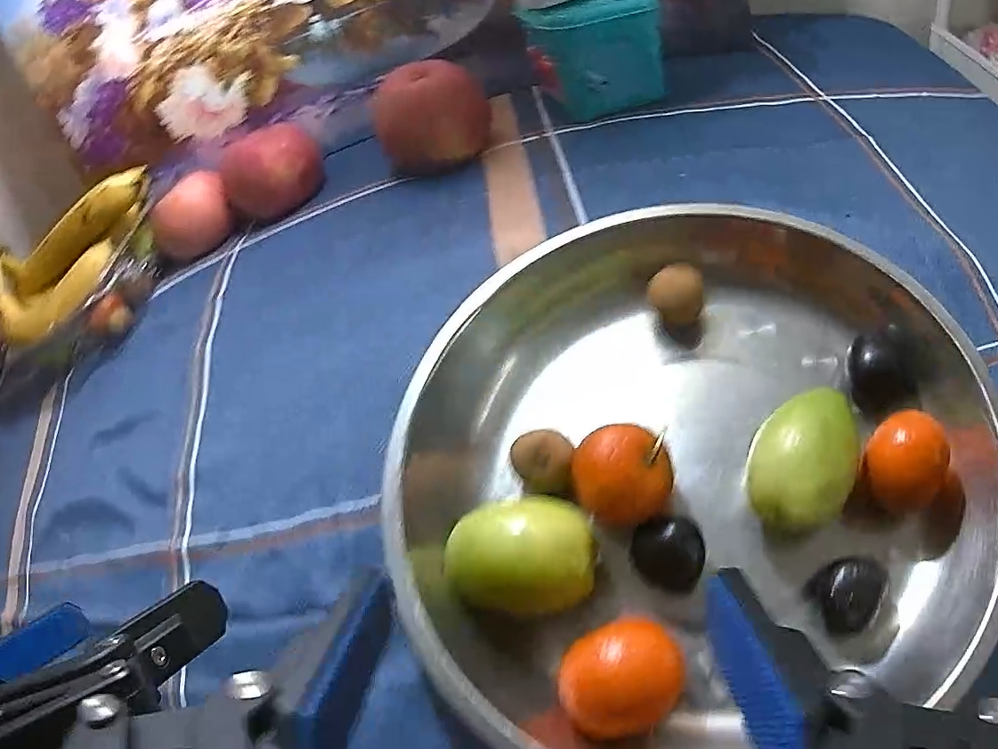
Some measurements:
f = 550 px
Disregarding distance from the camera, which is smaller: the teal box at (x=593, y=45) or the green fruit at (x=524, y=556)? green fruit
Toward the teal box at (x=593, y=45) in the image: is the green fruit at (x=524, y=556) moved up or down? up
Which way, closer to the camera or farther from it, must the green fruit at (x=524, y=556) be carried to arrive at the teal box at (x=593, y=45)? farther
